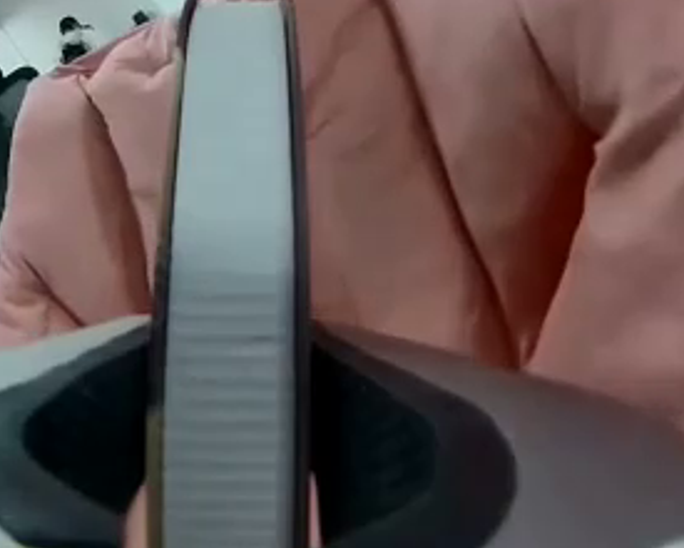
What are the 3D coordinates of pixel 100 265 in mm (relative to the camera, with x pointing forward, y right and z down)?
(378, -269, 6)

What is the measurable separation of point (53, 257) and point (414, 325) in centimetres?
38.3

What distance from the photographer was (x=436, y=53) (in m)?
0.218

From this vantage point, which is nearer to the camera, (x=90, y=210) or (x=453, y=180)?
(x=453, y=180)

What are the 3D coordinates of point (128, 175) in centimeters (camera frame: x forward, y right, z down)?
(38.7, -25.1, -10.5)

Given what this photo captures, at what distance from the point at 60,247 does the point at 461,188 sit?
1.355ft

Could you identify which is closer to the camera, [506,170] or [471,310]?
[506,170]

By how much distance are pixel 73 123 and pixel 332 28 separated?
1.131 ft

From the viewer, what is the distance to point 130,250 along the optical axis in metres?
0.398

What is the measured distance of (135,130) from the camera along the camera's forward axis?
34.4 centimetres

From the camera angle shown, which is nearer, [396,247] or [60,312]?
[396,247]

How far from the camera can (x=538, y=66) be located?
160mm

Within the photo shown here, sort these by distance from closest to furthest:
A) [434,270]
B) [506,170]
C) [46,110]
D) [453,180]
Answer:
[506,170] < [453,180] < [434,270] < [46,110]

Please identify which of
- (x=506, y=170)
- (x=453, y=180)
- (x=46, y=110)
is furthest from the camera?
(x=46, y=110)

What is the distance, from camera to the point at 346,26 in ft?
0.853

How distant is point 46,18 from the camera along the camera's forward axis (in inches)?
93.04

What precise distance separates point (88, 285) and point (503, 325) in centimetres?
40.7

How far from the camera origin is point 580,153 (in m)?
0.171

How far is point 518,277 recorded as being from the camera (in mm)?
245

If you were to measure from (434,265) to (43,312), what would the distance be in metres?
0.401

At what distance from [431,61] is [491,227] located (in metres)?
0.114

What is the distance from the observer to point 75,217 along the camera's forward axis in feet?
1.190

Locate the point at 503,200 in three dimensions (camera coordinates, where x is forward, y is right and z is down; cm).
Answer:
(22.3, 9.6, -3.8)
